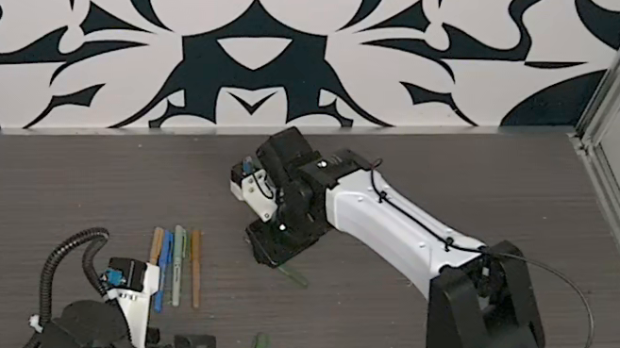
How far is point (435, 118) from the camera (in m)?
1.29
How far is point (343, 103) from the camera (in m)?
1.26
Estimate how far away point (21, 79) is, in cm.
120.8
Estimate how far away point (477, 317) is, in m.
0.64
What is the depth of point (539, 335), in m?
0.66
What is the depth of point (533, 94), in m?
1.24
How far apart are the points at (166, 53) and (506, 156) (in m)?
0.63
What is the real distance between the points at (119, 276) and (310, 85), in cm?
65.4
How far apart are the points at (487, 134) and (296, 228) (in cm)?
57.3
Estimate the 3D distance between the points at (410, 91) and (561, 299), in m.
0.69
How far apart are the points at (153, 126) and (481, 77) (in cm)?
57.6
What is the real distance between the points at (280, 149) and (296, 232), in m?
0.11
